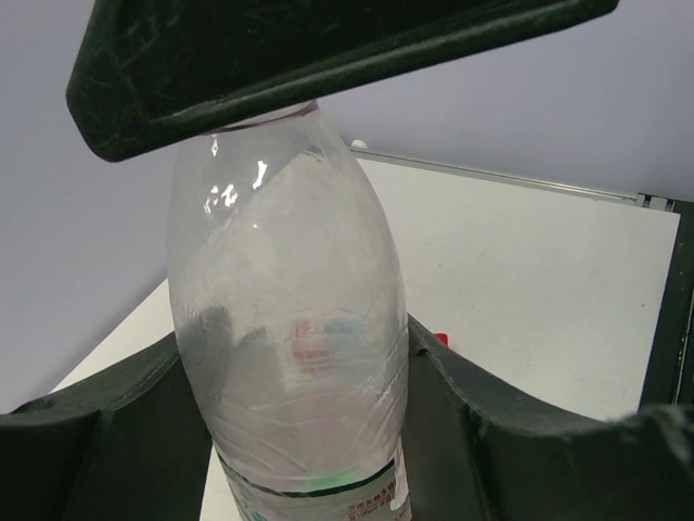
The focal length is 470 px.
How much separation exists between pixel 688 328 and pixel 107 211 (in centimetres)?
78.6

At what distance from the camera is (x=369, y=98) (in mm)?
950

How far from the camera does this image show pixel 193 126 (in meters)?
0.07

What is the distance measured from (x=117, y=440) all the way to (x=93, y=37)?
0.199 ft

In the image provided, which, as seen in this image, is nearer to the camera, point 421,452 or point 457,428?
point 457,428

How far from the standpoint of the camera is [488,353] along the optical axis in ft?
1.96

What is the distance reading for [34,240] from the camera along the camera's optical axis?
59.6 centimetres

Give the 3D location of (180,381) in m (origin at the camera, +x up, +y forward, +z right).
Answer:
(-0.026, 0.098, -0.036)

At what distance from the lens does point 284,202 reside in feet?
0.28

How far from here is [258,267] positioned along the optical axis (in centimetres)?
8.8

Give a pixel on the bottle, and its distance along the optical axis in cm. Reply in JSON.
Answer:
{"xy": [285, 325], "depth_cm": 9.2}

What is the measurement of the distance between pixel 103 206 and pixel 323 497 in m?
0.68

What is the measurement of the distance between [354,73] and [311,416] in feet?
0.22

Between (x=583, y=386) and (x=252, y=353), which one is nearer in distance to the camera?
(x=252, y=353)

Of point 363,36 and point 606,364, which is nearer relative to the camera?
point 363,36

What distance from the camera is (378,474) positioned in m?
0.11

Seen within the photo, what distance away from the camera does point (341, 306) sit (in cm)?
9.4

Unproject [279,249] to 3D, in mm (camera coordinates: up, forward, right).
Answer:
(2, 88, -13)
